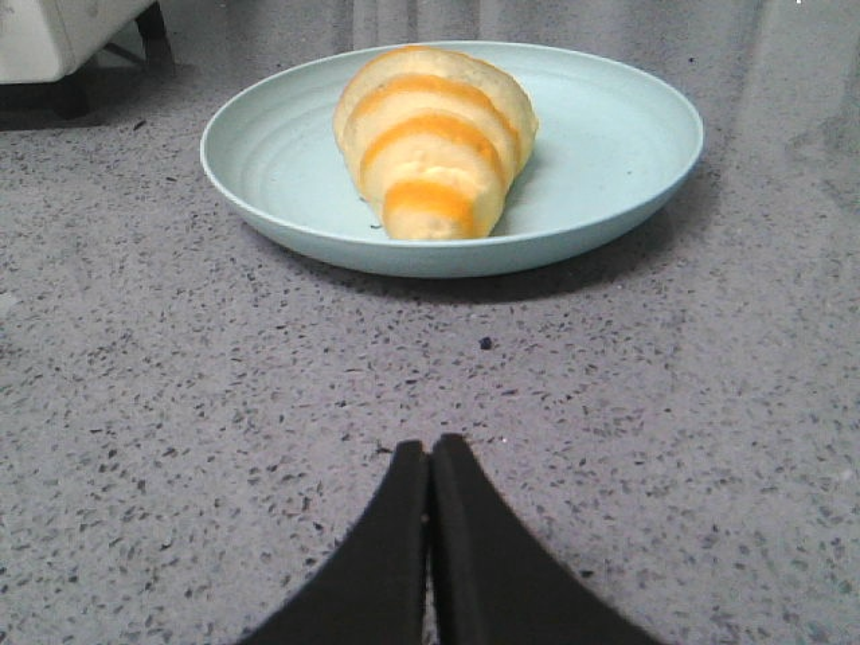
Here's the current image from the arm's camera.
**Teleop check — nudging the hand 11 centimeters forward, would it still be short of the pale green plate at pixel [604, 148]?**
yes

**Horizontal and vertical move so the jaws point at the pale green plate at pixel [604, 148], in cm? Digits only. Count right and up as positive.**
7.8, 3.4

**how far the bread at pixel [432, 140] from gripper fingers
I need it in cm. Digits only.**
14.6

